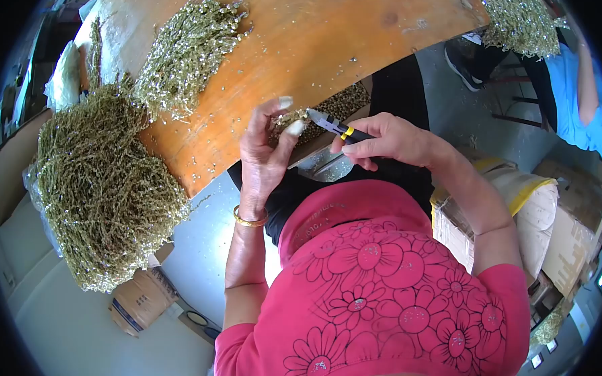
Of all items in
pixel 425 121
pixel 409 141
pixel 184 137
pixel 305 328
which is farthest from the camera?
pixel 425 121

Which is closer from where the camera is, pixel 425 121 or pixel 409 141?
pixel 409 141

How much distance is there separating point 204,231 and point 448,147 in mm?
1275

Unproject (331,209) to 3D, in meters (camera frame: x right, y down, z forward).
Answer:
(0.049, 0.035, 0.334)

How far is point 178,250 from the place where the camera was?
4.109ft

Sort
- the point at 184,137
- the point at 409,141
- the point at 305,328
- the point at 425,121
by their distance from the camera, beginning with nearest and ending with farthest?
the point at 305,328 < the point at 409,141 < the point at 184,137 < the point at 425,121

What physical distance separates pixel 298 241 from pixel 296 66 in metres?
0.29

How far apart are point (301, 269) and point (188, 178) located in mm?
291

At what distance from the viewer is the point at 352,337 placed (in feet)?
0.45

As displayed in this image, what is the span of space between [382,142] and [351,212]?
144 millimetres

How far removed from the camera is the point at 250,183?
25.7 centimetres

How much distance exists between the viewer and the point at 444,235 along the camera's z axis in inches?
19.98

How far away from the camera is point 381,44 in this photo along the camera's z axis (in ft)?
0.80

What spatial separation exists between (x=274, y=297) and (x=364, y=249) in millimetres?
111

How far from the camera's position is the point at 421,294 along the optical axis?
0.15m

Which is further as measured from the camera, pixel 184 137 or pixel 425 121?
pixel 425 121

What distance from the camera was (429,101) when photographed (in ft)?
2.48

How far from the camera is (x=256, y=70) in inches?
11.09

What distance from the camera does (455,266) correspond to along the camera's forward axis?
0.538 ft

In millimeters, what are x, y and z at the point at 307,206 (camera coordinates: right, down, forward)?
(13, 35, 382)

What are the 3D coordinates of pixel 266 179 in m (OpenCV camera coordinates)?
(-0.042, -0.010, 0.249)

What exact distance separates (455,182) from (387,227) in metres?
0.12
